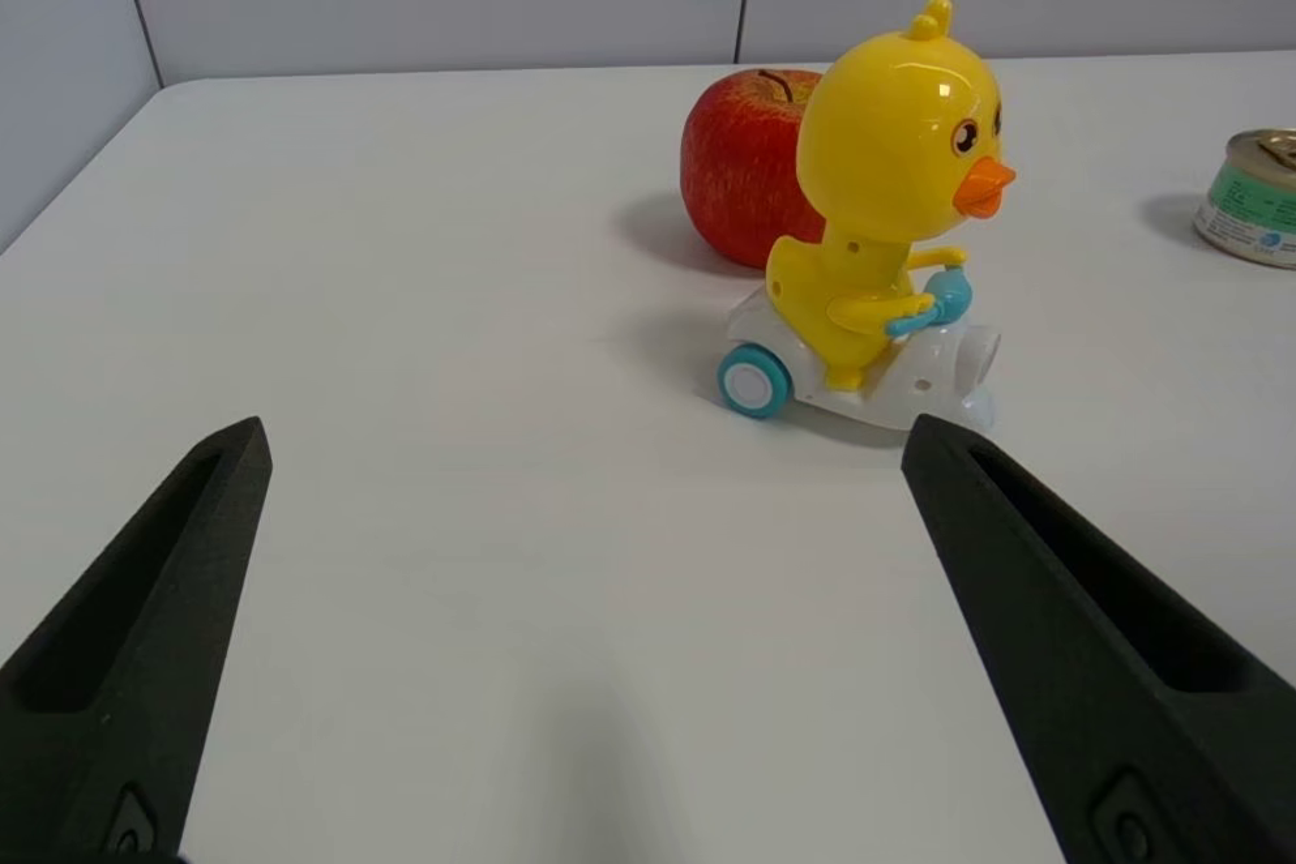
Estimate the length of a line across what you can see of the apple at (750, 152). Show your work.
Physical span ≈ 7.7 cm
Edge pixels: (749, 71), (752, 267)
Apparent span = √((752 - 749)² + (267 - 71)²) = 196 px
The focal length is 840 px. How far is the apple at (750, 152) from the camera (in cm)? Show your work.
Depth = focal length · physical span / apparent span = 840 · 7.7 / 196 = 33.0 cm
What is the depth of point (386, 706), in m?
0.211
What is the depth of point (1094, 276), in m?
0.360
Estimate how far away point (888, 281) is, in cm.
24.9
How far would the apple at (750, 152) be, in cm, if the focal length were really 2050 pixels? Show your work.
Depth = focal length · physical span / apparent span = 2050 · 7.7 / 196 = 80.5 cm
